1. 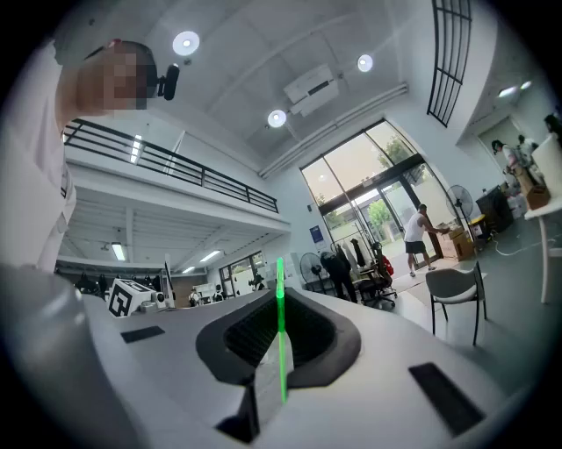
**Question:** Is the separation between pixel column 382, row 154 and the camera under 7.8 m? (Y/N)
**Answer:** Y

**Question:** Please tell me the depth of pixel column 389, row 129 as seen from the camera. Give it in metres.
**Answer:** 3.04

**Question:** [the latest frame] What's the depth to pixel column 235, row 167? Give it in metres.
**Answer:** 3.87

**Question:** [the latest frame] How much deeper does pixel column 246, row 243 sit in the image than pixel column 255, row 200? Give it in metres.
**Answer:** 0.99

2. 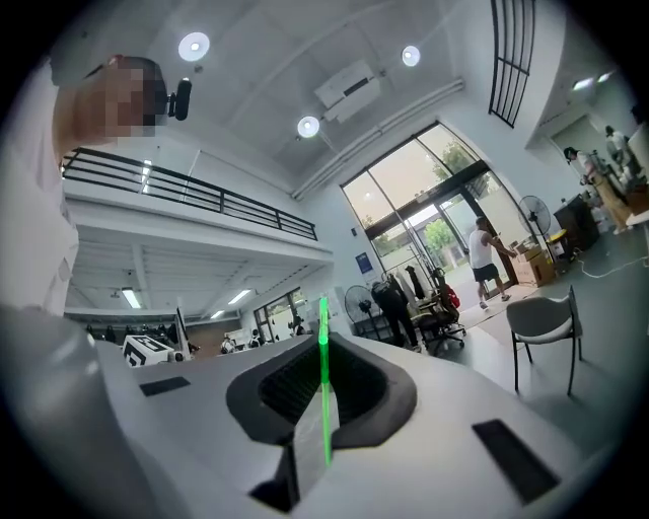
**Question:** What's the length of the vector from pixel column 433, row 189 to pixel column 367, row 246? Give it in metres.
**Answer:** 2.11

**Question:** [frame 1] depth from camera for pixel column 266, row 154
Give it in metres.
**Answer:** 5.12

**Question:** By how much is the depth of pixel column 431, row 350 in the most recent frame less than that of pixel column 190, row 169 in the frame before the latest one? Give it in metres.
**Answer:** 0.41

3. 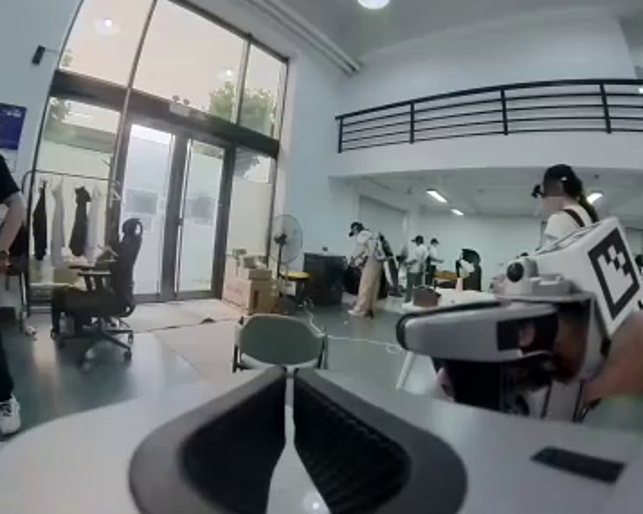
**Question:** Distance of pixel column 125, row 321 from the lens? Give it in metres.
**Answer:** 2.46

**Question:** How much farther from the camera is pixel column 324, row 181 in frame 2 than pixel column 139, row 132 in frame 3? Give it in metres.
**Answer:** 1.55

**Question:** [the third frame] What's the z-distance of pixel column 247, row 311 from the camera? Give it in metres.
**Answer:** 3.49

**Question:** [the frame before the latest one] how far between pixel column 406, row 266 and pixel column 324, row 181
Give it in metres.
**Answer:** 3.31

